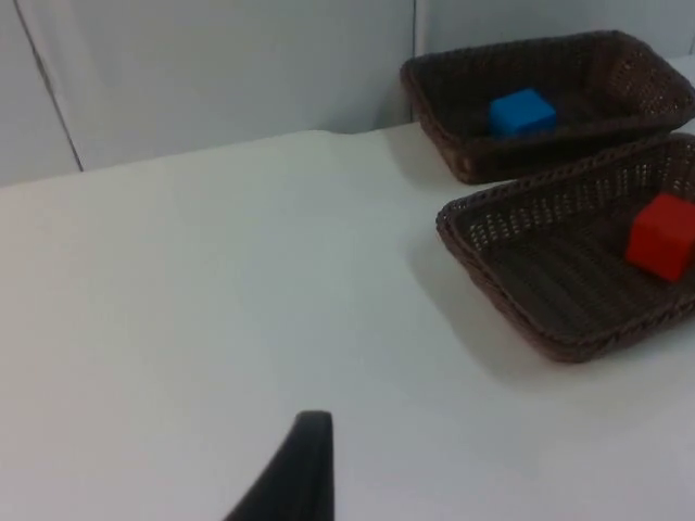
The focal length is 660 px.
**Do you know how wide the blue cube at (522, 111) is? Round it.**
Around 6 cm.

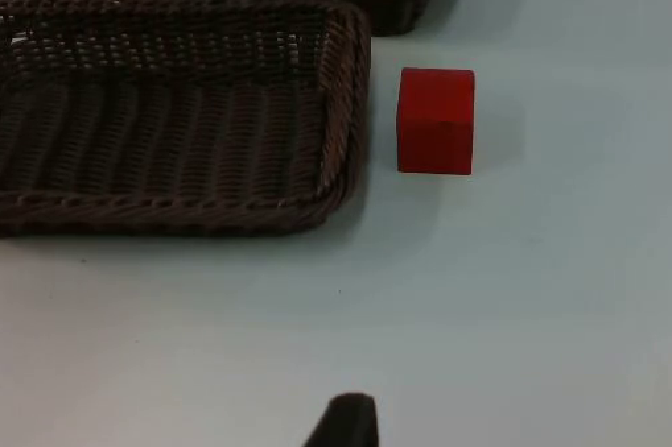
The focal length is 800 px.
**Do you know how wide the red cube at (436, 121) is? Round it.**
Around 5 cm.

